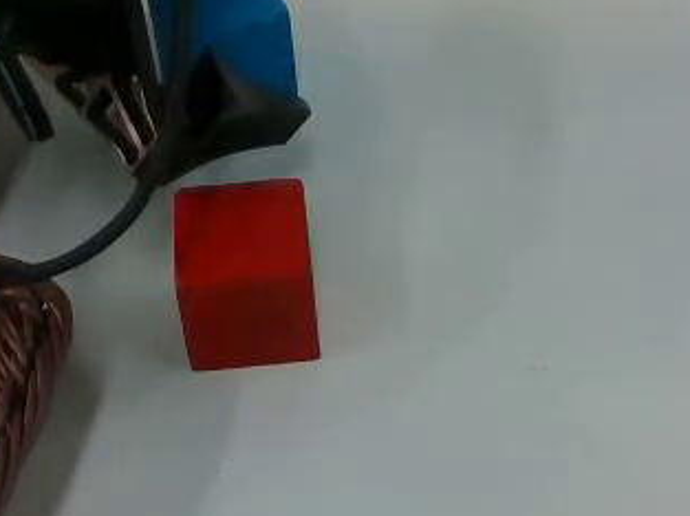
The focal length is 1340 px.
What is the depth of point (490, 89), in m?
0.593
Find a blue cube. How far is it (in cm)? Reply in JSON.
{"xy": [241, 14], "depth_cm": 55.3}
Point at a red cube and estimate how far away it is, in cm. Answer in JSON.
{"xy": [241, 234], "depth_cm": 47.4}
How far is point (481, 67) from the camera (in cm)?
60.4
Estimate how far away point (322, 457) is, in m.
0.469
